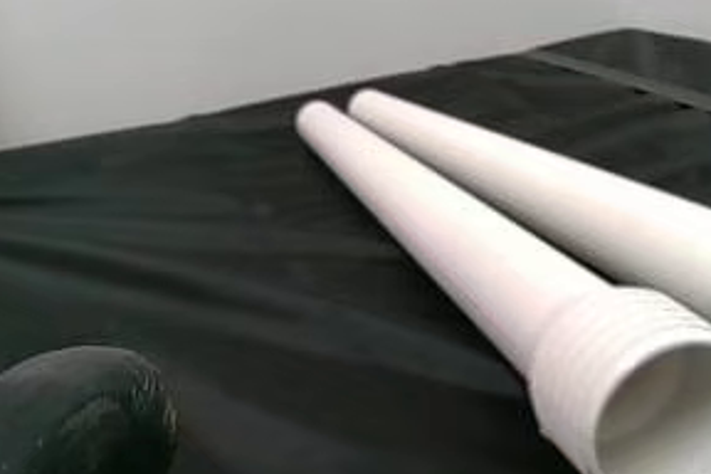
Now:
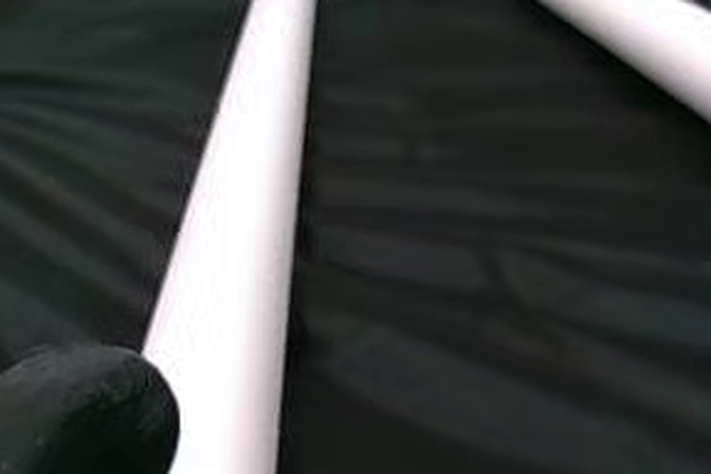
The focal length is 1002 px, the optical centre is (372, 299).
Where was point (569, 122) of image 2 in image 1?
hidden
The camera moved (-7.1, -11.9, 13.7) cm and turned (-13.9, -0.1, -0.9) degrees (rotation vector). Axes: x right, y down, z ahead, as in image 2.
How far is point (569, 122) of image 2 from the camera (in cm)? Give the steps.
Same point in image 1: hidden, so can't triangulate
Estimated depth ≈ 38.2 cm
